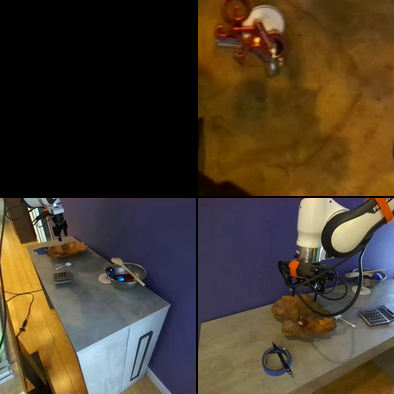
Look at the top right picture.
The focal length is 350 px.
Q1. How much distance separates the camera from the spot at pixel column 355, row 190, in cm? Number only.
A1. 31.2

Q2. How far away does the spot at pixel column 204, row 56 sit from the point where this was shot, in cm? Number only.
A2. 24.6

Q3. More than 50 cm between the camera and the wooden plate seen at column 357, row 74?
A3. no

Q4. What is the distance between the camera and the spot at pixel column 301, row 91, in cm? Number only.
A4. 28.6

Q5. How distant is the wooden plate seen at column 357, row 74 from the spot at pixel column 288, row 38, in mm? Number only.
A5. 61

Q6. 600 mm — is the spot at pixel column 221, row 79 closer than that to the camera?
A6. yes

